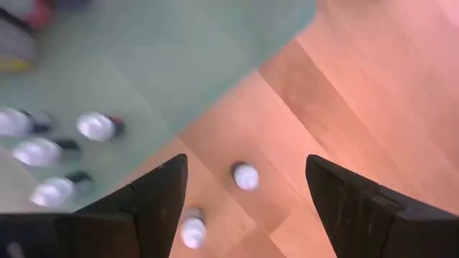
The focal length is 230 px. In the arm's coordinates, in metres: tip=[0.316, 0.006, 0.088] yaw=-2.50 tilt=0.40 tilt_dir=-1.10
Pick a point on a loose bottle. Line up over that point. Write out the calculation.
Loose bottle: at (244, 175)
Where the gripper would land: (233, 154)
Error right in the picture ≈ 0.007 m
Error up in the picture ≈ -0.015 m
Picture right, in the arm's axes = (cos(yaw), sin(yaw)) = (cos(-2.50), sin(-2.50)) = (-0.801, -0.598)
Picture up, in the arm's axes = (-sin(yaw), cos(yaw)) = (0.598, -0.801)
Move = error right × picture right + error up × picture up = 0.007 × (-0.801, -0.598) + (-0.015) × (0.598, -0.801) = (-0.015, 0.008) m
Target = tip + move = (0.316, 0.006) + (-0.015, 0.008) = (0.301, 0.014) m
Distance to move = √((-0.015)² + 0.008²) = 0.017 m
Lined up already (within 0.02 m)? 0.017 < 0.02, so yes
